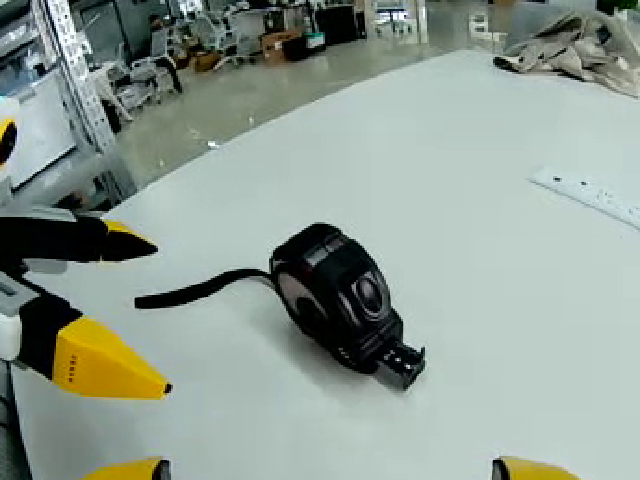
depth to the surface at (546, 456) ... 18.3cm
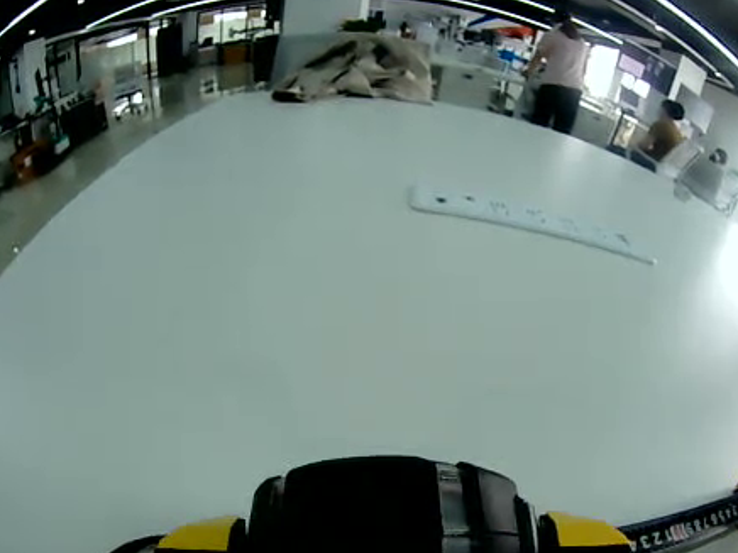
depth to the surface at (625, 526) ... 11.0cm
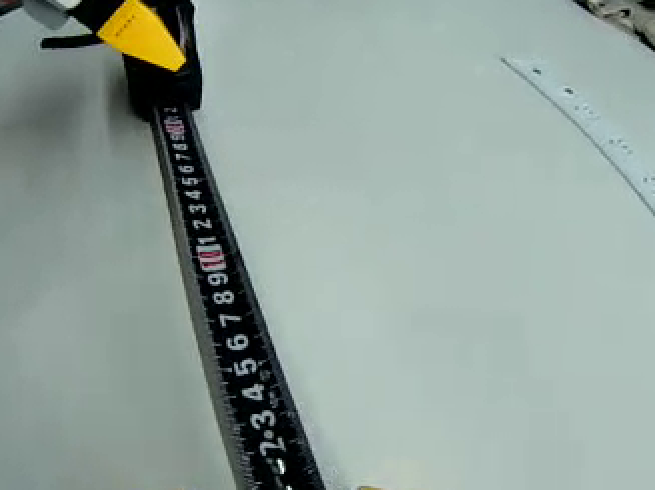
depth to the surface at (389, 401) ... 15.1cm
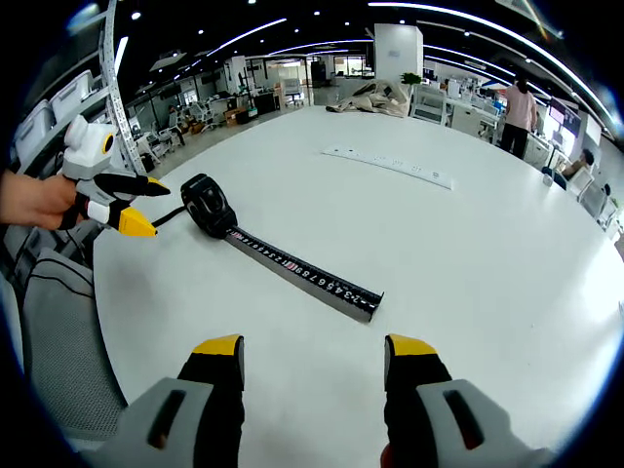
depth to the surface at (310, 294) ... 21.2cm
